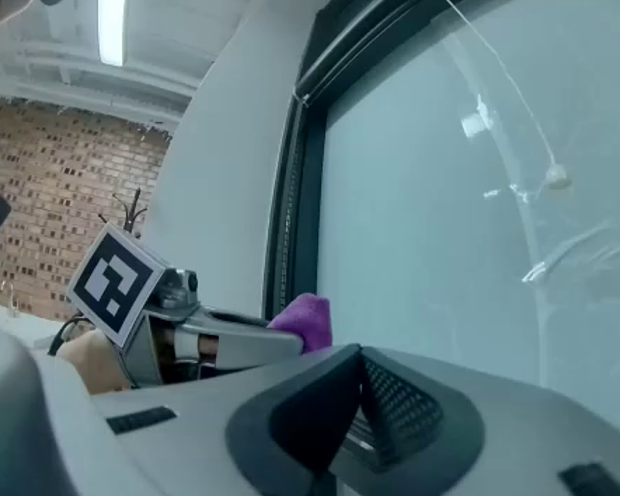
> Of the spot at pixel column 361, row 248 and the cloth at column 303, row 318, which lies nearer to the camera?
the cloth at column 303, row 318
> Of the spot at pixel column 236, row 349 and the spot at pixel column 385, row 366, which lies nearer to the camera?
the spot at pixel column 385, row 366
> Of the spot at pixel column 248, row 177 and the spot at pixel column 465, row 192, which lies nearer to the camera?
the spot at pixel column 465, row 192
> Of the spot at pixel column 459, row 328 and the spot at pixel column 380, row 412, which lies nearer to the camera?
the spot at pixel column 380, row 412
> How far from the spot at pixel column 385, row 366 is the cloth at column 303, row 318?
12.8 cm
